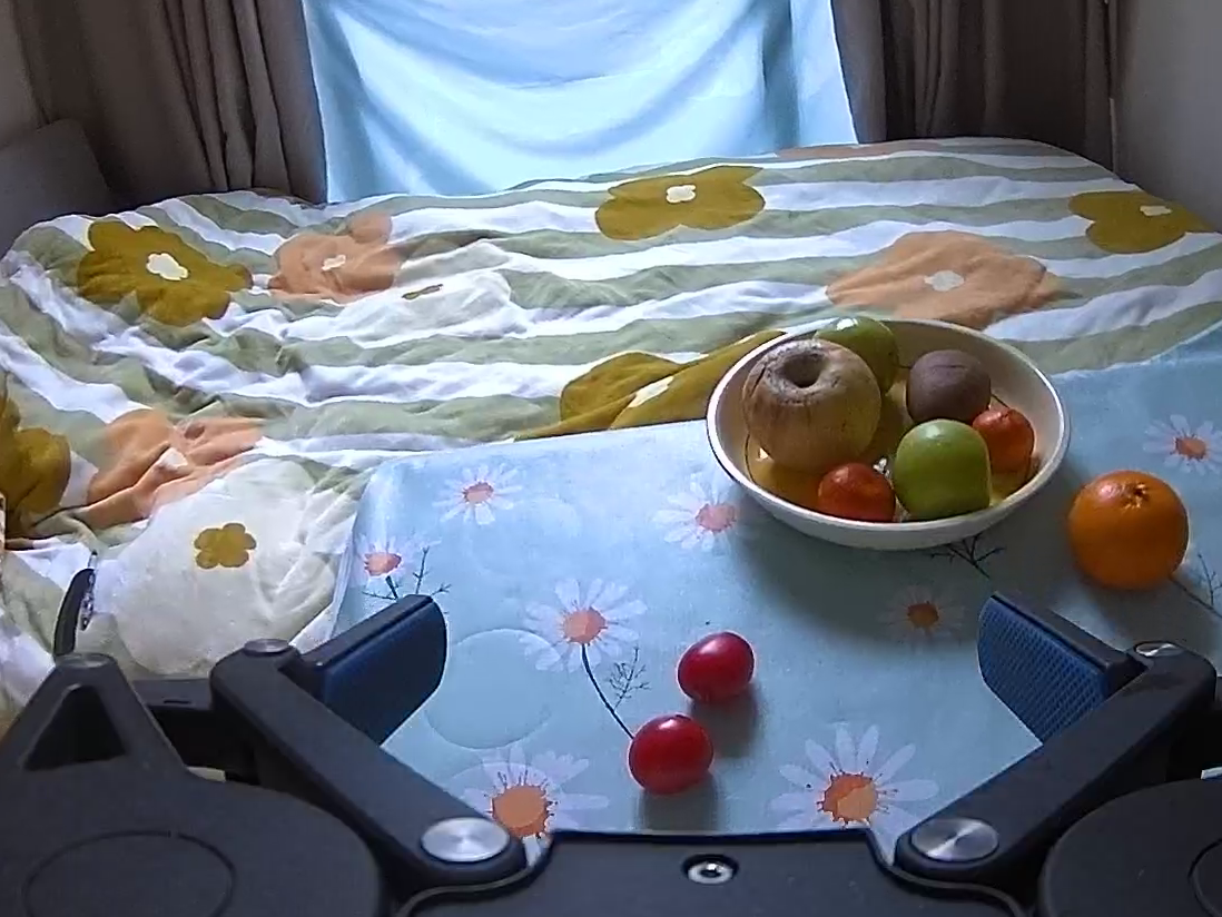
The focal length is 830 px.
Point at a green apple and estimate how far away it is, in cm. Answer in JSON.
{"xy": [943, 457], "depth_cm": 38.6}
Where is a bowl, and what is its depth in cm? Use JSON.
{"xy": [1016, 382], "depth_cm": 47.6}
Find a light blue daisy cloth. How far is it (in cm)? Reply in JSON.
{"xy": [578, 563], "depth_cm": 42.6}
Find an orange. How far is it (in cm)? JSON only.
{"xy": [1127, 518], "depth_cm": 34.6}
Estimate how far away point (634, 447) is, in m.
0.50
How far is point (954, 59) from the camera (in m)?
1.51
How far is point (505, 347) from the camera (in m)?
1.02
